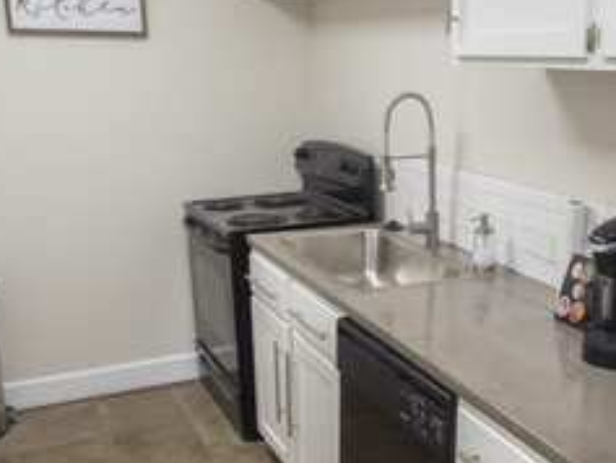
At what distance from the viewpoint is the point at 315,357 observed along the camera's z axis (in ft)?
8.21

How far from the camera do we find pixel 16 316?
385 centimetres

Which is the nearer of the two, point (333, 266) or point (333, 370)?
point (333, 370)

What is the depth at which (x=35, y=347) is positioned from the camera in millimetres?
3909

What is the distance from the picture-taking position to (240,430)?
3.44 m

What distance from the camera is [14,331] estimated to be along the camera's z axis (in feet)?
12.7

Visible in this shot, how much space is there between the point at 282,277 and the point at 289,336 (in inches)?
8.1

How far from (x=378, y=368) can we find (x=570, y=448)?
27.7 inches

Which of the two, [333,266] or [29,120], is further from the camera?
[29,120]

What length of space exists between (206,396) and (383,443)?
2.06m

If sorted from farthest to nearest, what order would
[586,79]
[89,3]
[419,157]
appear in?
[89,3], [419,157], [586,79]

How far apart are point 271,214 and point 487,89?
123cm

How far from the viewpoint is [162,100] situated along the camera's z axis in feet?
12.8

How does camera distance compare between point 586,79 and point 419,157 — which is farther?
point 419,157

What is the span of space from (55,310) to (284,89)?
4.90 ft

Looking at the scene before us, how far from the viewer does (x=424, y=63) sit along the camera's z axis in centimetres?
304

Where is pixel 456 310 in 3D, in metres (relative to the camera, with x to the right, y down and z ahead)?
(0.40, 0.21, 2.11)

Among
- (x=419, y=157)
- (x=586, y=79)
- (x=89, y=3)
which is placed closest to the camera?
(x=586, y=79)

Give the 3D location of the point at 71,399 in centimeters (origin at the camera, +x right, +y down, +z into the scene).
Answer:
(-109, 80, 398)

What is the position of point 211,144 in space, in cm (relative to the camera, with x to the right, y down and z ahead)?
(-43, -41, 400)

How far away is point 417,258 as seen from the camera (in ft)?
9.54

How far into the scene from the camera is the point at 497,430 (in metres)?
1.54

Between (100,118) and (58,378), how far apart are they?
1.22m
